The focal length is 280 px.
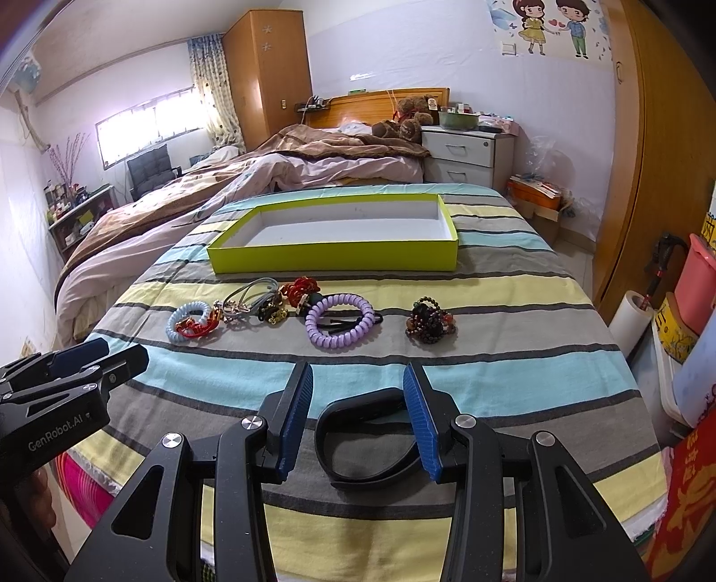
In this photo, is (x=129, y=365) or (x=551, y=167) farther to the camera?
(x=551, y=167)

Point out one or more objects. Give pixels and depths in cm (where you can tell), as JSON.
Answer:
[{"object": "light blue coil ring", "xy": [173, 327]}, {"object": "lime-green box", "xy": [340, 262], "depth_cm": 27.2}, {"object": "dark bead bracelet", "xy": [430, 323]}, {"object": "purple coil ring", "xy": [340, 320]}, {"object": "black band", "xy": [363, 439]}]

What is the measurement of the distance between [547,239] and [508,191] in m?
0.345

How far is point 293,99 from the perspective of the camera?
6.711ft

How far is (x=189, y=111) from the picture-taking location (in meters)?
2.031

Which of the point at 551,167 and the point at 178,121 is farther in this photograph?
the point at 178,121

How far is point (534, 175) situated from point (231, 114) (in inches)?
112.54

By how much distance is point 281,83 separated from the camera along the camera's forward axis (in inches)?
74.24

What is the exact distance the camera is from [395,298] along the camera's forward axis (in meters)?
0.239

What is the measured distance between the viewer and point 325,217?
39.6 cm

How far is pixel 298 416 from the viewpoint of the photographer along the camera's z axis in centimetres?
9.1

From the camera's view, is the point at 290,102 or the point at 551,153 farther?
the point at 290,102

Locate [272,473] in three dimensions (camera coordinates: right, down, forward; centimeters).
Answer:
(-2.4, 4.9, 6.5)

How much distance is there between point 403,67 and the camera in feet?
4.742

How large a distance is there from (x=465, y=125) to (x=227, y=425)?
4.668 ft

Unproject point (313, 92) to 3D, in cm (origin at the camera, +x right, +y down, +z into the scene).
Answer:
(-41.1, -204.9, 211.8)

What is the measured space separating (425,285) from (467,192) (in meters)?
0.311

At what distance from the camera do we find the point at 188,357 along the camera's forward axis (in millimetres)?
203
